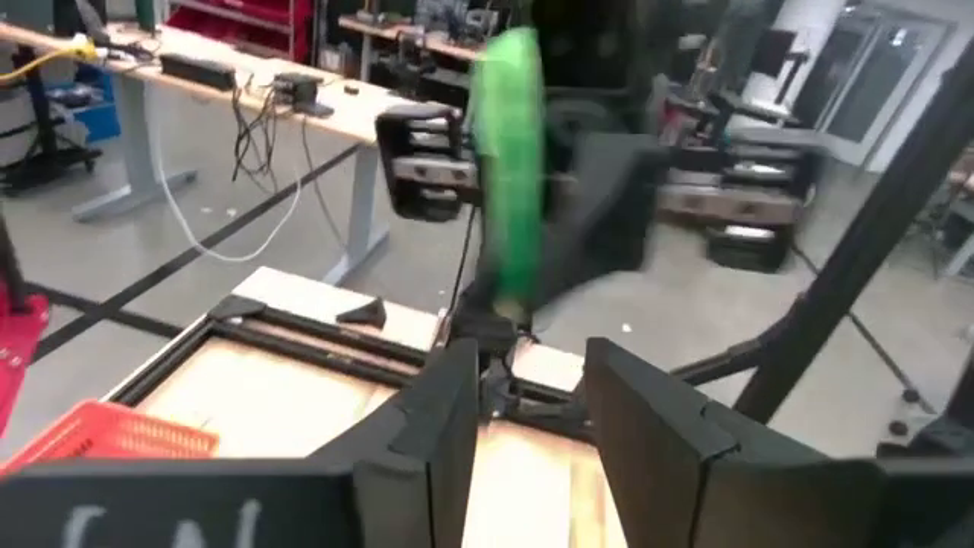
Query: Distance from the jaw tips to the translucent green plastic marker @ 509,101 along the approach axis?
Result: Around 39 millimeters
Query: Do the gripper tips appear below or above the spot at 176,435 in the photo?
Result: Above
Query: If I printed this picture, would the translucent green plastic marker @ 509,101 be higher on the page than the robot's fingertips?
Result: Yes
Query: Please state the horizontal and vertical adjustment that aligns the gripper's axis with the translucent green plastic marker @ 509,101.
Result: Left: 6 millimeters, up: 55 millimeters
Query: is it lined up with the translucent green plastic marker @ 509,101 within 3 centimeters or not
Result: No
